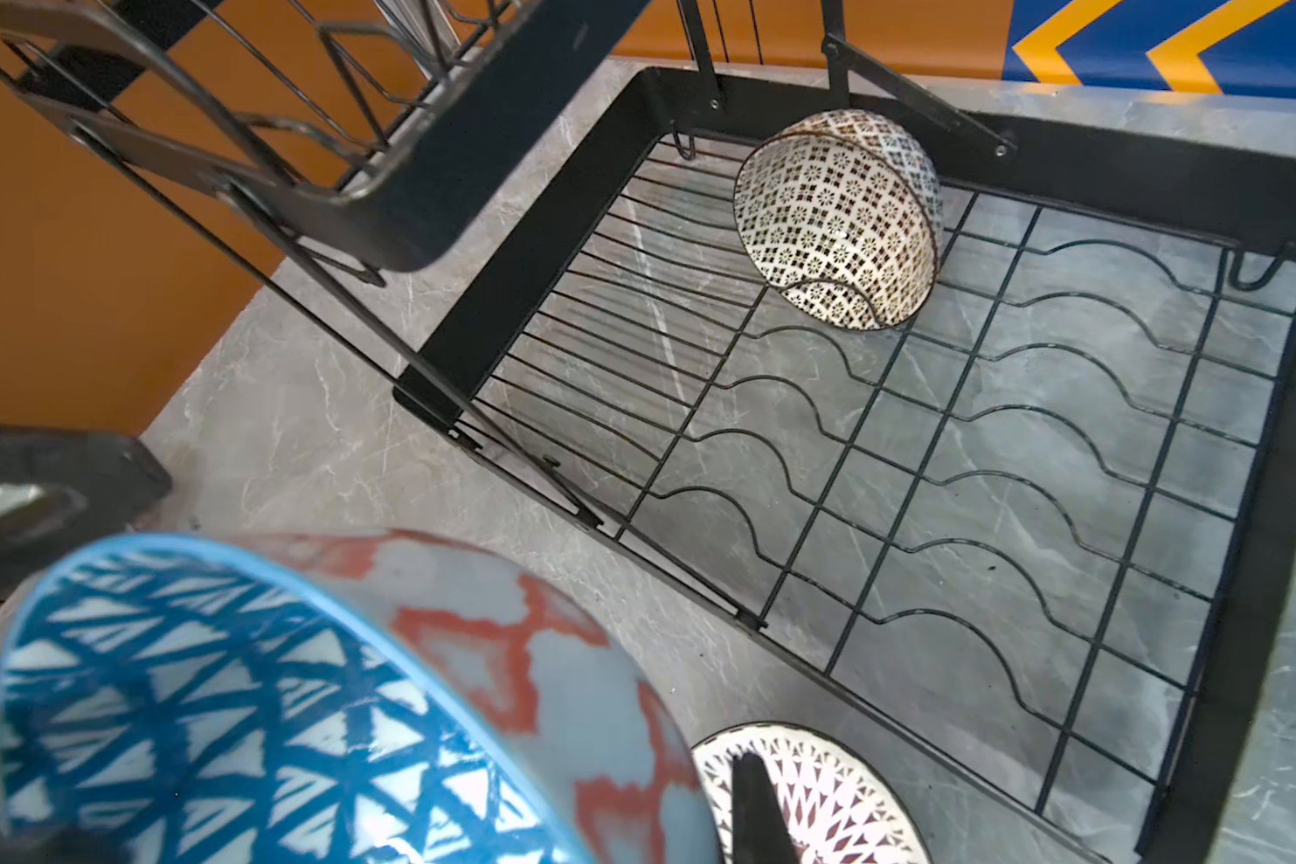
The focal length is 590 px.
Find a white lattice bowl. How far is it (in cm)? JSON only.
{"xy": [835, 190], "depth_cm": 29.9}
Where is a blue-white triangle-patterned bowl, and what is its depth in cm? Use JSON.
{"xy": [369, 750], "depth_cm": 11.8}
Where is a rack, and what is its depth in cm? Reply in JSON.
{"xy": [987, 506], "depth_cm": 29.2}
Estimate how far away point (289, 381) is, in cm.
48.9
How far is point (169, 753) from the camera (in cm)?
10.3
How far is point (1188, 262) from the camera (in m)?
0.303
